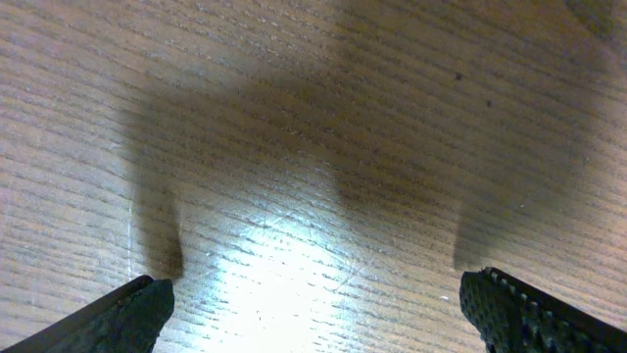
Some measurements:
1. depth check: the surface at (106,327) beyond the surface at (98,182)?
no
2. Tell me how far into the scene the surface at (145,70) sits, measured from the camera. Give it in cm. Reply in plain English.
Looks like 8.3 centimeters.
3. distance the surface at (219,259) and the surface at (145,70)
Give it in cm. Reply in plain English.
Around 5.9 centimeters.
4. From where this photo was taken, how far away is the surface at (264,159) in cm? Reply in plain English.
Somewhere near 9.2 centimeters.
